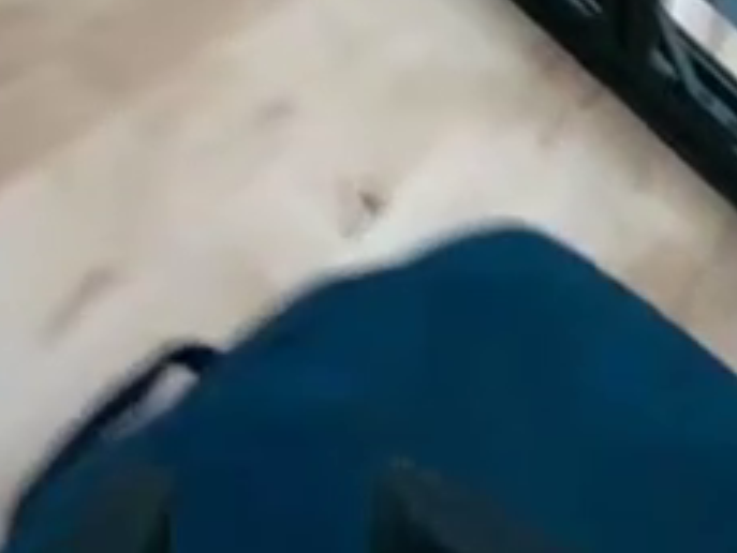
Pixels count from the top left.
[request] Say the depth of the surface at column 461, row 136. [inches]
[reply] I'd say 18.1in.
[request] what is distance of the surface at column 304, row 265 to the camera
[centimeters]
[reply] It's roughly 36.0cm from the lens.
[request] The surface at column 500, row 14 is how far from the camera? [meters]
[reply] Roughly 0.543m.
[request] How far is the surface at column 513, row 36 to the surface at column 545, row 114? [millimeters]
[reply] It comes to 49mm.
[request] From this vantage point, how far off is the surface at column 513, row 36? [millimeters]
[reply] Around 536mm.
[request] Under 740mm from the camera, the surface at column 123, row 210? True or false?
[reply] true
